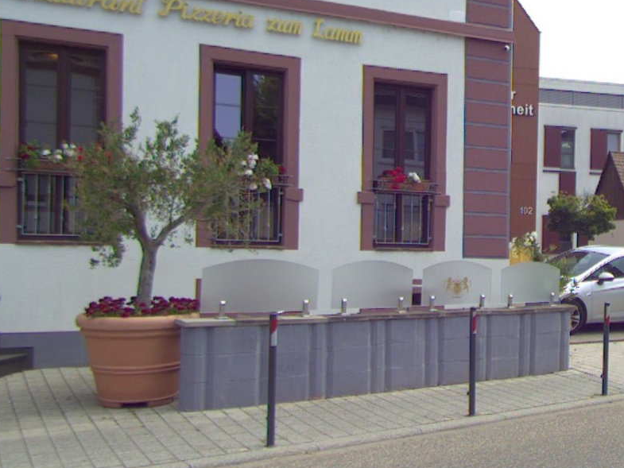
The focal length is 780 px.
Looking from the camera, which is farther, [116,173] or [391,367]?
[391,367]

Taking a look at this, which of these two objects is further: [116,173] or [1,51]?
[1,51]

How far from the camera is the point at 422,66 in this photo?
11259 millimetres

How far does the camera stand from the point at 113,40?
10.3 meters

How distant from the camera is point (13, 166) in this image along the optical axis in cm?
1024

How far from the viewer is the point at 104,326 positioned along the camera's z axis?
774 centimetres

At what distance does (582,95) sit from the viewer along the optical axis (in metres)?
53.5

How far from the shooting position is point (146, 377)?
25.9 ft

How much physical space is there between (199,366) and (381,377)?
1.99m

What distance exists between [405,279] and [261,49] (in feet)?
11.7

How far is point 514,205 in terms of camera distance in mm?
23976

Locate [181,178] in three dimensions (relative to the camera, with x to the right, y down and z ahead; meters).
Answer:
(-1.23, -0.53, 8.25)

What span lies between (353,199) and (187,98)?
2428mm

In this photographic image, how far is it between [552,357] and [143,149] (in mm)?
5375

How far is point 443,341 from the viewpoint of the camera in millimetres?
8918

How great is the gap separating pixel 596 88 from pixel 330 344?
5080 cm

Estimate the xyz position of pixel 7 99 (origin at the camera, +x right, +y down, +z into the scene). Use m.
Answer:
(-3.40, -1.48, 10.10)

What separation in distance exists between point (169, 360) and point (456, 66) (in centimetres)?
600

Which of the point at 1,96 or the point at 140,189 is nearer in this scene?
the point at 140,189

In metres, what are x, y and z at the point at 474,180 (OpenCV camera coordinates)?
(2.38, -0.77, 11.43)

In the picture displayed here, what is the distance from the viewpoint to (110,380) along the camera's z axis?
25.6 ft

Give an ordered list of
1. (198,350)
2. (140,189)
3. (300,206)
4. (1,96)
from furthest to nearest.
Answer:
1. (300,206)
2. (1,96)
3. (140,189)
4. (198,350)

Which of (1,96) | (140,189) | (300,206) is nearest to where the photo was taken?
(140,189)
